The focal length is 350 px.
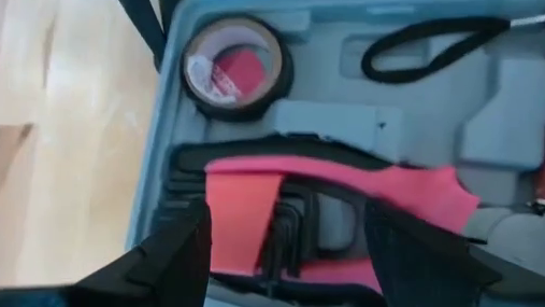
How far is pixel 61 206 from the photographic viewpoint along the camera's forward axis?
0.17 m

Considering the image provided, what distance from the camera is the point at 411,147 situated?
0.13 m

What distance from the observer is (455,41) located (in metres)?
0.13

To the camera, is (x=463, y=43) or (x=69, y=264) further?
(x=69, y=264)

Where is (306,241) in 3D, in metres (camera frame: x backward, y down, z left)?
(-0.120, 0.030, -0.012)

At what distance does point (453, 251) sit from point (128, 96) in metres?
0.16

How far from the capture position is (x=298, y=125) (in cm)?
12.8

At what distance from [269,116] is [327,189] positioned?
3.6cm

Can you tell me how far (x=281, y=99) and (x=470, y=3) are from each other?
0.07 meters

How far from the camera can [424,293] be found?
7.5 centimetres

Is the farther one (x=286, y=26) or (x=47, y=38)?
(x=47, y=38)

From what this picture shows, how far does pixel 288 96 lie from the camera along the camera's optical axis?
0.471 ft

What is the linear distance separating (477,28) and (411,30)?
0.02m

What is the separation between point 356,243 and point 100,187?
12.4cm

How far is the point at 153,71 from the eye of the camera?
175 mm

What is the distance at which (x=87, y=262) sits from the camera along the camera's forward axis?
0.16m

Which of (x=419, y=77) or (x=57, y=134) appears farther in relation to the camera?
(x=57, y=134)

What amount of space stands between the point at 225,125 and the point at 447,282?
10.1cm

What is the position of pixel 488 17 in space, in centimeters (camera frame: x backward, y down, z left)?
(-12.8, -4.8, -7.7)

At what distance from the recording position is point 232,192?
12.2 centimetres

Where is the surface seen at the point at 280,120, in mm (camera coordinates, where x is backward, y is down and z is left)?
(-130, -12, -3)
